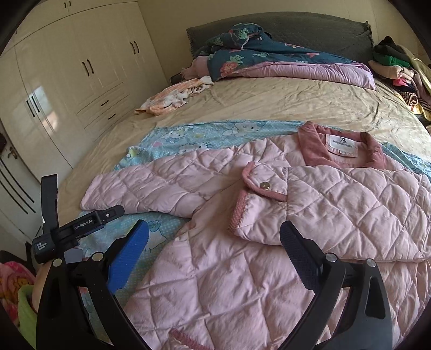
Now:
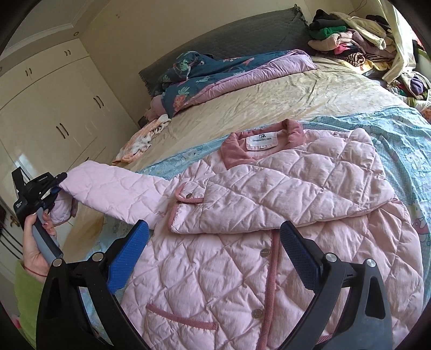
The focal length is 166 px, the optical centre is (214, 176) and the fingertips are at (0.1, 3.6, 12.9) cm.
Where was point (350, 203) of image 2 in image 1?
[416, 249]
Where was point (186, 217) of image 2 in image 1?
[259, 216]
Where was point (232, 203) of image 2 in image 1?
[329, 216]
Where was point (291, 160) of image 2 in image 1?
[382, 184]
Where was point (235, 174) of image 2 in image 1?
[326, 176]
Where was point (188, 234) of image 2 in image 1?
[258, 243]
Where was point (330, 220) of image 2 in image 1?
[403, 261]
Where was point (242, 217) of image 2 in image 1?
[340, 240]
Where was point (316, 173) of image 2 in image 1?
[401, 209]
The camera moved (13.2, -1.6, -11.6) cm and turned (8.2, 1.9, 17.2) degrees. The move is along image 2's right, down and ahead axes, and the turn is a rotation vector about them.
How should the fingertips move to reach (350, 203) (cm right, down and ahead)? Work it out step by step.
Same point in image 1: (416, 249)
Lens distortion: too large to triangulate
Estimated depth ≈ 19.1 cm
Right of the camera ≈ 21.4 cm
Down from the camera ≈ 4.2 cm
From the fingertips = (right, down, depth) - fingertips = (21.4, 4.2, 19.1) - (0.1, 3.6, 12.9) = (21.3, 0.6, 6.2) cm
Between the fingers? no
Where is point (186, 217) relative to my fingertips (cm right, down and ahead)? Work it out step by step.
Same point in image 1: (259, 216)
Lens distortion: small
Corrected for the turn = (259, 216) rotated by (-8.2, -1.9, -17.2) degrees = (269, 226)
Parallax in x = 269 - 186 = 83 px
Pixels from centre = 269 - 214 = 55 px
Depth = (focal length · move right - pixels from centre · move ahead) / parallax = (166 · 13.2 - 55 · (-11.6)) / 83 = (2191.2 - (-638)) / 83 = 2829.2 / 83 = 34.1 cm
Right of the camera ≈ -5.9 cm
Down from the camera ≈ 8.7 cm
From the fingertips = (right, down, depth) - fingertips = (-5.9, 8.7, 34.1) - (0.1, 3.6, 12.9) = (-6.0, 5.1, 21.2) cm
Between the fingers? no
